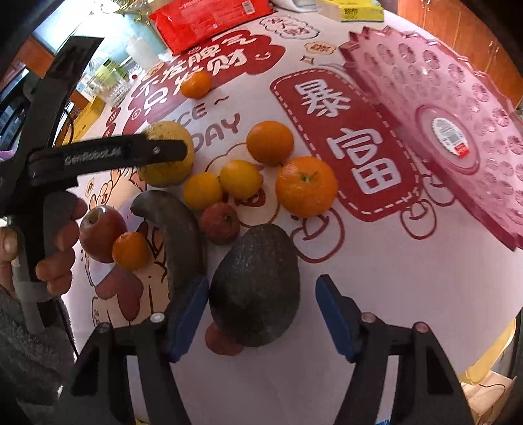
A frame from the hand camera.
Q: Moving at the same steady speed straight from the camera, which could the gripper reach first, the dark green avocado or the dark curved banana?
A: The dark green avocado.
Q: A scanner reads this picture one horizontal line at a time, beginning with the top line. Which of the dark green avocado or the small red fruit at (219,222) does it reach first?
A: The small red fruit.
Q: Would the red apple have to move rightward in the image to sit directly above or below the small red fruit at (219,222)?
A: Yes.
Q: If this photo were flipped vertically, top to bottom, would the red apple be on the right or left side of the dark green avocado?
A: Left.
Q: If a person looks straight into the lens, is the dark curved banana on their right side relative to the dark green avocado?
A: Yes.
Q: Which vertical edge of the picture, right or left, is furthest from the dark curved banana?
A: Right.
